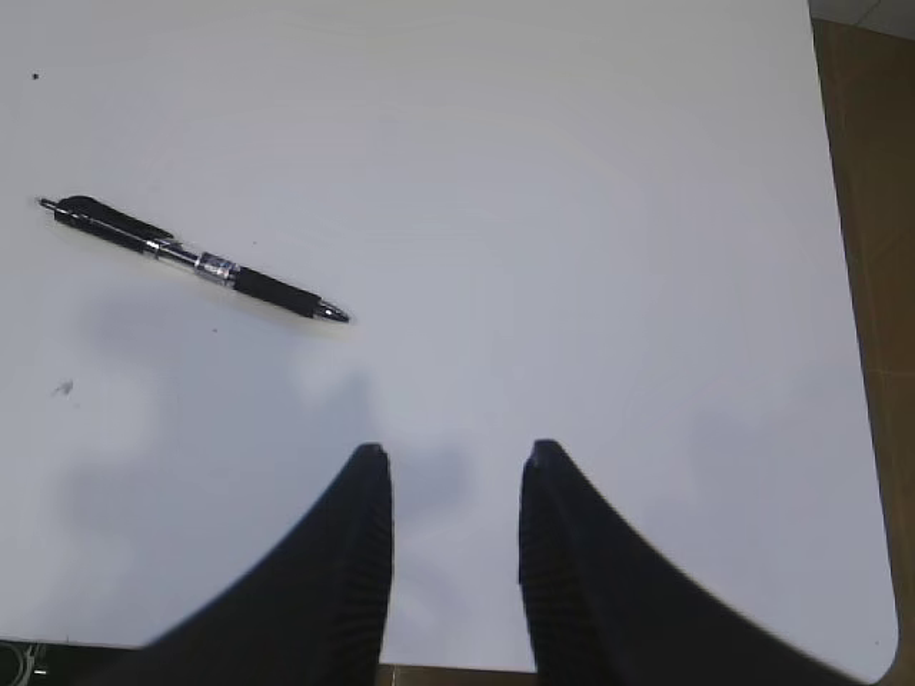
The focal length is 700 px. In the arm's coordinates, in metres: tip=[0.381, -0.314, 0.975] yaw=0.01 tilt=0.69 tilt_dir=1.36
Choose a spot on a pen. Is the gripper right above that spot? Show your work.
Pen: pixel (80, 213)
Spot straight below the gripper: (362, 482)
Error right in the picture ~ -0.128 m
Error up in the picture ~ 0.118 m
Picture right, in the arm's axes = (cos(yaw), sin(yaw)) = (cos(0.01), sin(0.01)) = (1.000, 0.010)
Picture up, in the arm's axes = (-sin(yaw), cos(yaw)) = (-0.010, 1.000)
Move = error right * picture right + error up * picture up = -0.128 * (1.000, 0.010) + 0.118 * (-0.010, 1.000) = (-0.129, 0.117) m
Goal = tip + move = (0.381, -0.314) + (-0.129, 0.117) = (0.252, -0.197) m
Distance to move = sqrt((-0.129)**2 + 0.117**2) = 0.174 m
Lined up (within 0.02 m)? 0.174 >= 0.02, so no
